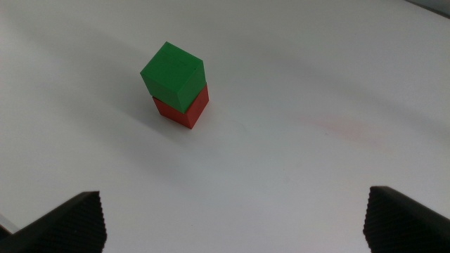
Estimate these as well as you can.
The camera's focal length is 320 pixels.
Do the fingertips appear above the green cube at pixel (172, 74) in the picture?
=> no
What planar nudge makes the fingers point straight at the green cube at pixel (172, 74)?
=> left 2.5 inches, up 0.2 inches
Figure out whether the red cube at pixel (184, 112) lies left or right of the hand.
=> left
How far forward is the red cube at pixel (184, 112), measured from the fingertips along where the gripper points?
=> 10.3 inches
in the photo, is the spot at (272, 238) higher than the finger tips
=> no
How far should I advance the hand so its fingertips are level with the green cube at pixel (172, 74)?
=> 9.3 inches
